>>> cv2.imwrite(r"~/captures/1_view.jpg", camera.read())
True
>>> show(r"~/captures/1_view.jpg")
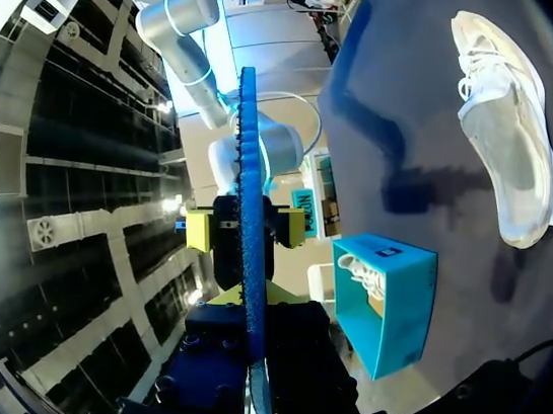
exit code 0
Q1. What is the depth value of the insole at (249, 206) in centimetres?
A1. 7

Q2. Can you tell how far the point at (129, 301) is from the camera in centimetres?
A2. 386

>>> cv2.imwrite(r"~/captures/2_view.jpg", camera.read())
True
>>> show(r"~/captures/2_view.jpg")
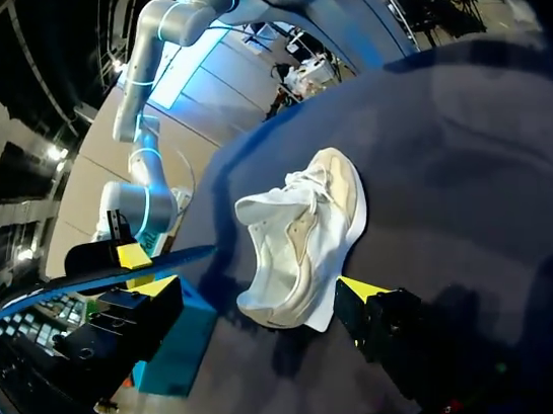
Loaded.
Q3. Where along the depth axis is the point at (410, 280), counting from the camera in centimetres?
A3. 21

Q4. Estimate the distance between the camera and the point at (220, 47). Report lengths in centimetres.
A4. 215

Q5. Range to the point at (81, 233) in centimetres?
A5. 161

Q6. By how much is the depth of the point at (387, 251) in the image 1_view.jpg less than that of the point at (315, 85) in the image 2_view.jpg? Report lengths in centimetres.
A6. 165

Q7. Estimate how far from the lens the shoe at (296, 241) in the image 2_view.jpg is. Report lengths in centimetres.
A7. 24

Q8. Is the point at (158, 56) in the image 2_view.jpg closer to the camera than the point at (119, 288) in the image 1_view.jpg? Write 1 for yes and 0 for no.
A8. 1

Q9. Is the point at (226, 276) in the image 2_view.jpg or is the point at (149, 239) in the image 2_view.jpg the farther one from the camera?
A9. point at (149, 239) in the image 2_view.jpg

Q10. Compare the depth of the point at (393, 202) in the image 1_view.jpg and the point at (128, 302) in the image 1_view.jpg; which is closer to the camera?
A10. point at (393, 202) in the image 1_view.jpg

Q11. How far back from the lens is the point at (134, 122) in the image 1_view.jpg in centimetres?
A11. 449

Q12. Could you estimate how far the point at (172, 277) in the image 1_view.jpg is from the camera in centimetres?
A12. 580

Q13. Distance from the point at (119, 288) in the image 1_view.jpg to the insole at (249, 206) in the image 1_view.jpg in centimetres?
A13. 532

